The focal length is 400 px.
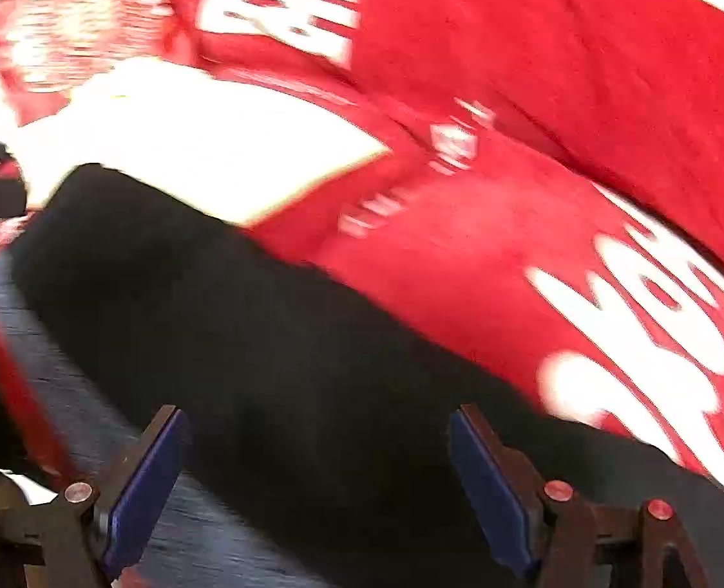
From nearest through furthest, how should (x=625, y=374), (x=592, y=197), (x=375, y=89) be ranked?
1. (x=625, y=374)
2. (x=592, y=197)
3. (x=375, y=89)

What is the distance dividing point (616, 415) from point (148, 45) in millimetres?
798

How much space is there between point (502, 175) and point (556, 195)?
55 mm

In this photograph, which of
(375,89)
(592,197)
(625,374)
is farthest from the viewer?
(375,89)

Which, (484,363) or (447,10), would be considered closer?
(484,363)

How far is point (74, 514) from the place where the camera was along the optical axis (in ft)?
0.175

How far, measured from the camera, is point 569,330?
0.735 feet

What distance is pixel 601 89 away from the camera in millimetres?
270

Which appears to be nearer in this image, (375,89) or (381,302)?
(381,302)

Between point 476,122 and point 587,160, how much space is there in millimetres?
136

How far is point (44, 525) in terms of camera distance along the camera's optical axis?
4.8cm

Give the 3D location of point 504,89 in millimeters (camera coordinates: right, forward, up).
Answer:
(152, 352, 210)

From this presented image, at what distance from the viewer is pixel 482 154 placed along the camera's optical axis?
35.9cm

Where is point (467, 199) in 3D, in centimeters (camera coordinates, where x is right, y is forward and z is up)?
(9.1, 32.6, 8.1)

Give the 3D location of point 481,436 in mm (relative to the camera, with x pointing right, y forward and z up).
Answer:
(32, 97, -37)

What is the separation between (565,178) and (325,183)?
0.236 meters

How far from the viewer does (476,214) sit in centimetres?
30.8

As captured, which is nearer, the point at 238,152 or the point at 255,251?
the point at 255,251

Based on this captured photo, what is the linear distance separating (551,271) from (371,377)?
16.0 centimetres

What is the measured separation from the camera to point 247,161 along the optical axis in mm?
369

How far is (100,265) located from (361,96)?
1.258 feet

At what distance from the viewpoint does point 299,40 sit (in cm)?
45.8

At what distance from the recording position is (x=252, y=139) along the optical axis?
1.282ft
